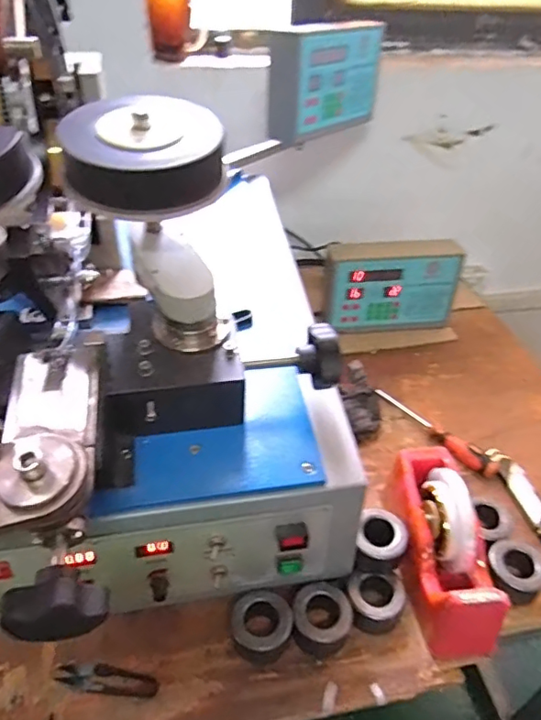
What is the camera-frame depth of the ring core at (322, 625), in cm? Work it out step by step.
Opposite edges: (322, 582), (322, 658)
Real size parallel to the image plane: about 8.0 cm
Size in pixels = 658 - 582 = 76 px
Focal length: about 530 px
Depth = focal length * real size / size in pixels = 530 * 8.0 / 76 = 55.8 cm
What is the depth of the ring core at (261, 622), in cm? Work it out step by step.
Opposite edges: (260, 590), (261, 664)
Real size parallel to the image plane: about 7.6 cm
Size in pixels = sqrt((261 - 260)^2 + (664 - 590)^2) = 74 px
Depth = focal length * real size / size in pixels = 530 * 7.6 / 74 = 54.4 cm
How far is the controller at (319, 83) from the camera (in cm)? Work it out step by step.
Opposite edges: (299, 25), (299, 144)
Real size parallel to the image plane: about 19.2 cm
Size in pixels = 144 - 25 = 119 px
Depth = focal length * real size / size in pixels = 530 * 19.2 / 119 = 85.5 cm
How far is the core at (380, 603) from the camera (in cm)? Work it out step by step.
Opposite edges: (376, 573), (376, 634)
Real size parallel to the image plane: about 6.6 cm
Size in pixels = 634 - 573 = 61 px
Depth = focal length * real size / size in pixels = 530 * 6.6 / 61 = 57.3 cm
